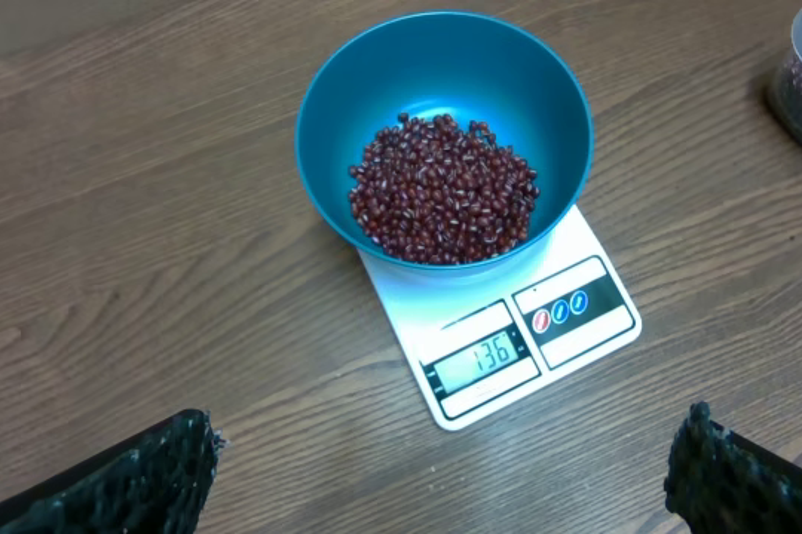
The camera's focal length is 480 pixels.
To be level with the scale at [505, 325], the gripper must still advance 20.0 cm.
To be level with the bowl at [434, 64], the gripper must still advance 28.4 cm.
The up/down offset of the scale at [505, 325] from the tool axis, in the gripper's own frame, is 10.3 cm down.
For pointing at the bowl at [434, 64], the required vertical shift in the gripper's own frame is up.
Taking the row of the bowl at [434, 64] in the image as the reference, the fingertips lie below it.
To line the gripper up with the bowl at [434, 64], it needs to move 1.1 cm to the left.
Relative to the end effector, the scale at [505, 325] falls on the right.
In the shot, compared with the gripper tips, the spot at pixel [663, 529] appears lower.
